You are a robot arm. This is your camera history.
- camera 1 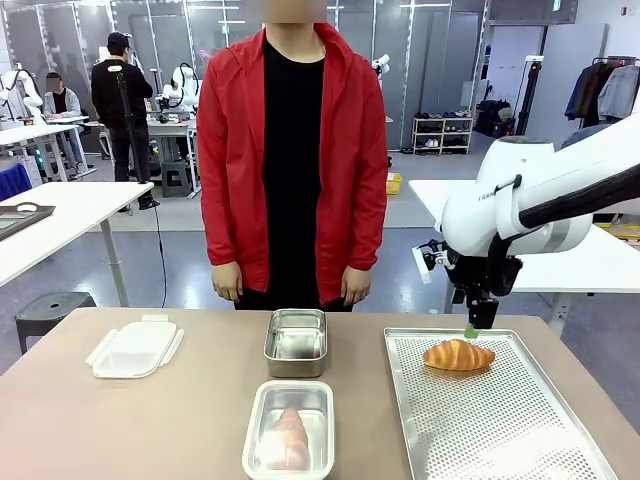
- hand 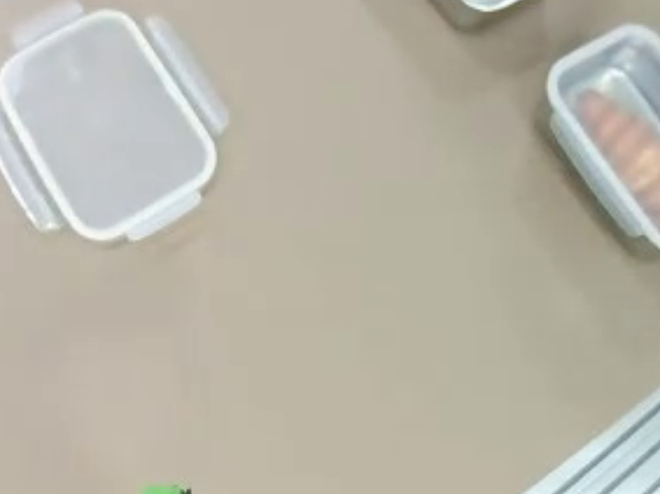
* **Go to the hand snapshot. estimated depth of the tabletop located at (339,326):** 25.5 inches
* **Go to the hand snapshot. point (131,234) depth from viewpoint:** 25.4 inches
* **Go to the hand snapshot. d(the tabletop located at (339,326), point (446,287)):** 3.6 inches
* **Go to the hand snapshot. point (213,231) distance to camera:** 25.8 inches
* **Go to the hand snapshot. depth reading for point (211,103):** 26.9 inches
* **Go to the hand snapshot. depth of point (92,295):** 24.9 inches
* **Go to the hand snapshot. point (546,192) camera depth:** 27.5 inches
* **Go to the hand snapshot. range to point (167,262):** 25.4 inches
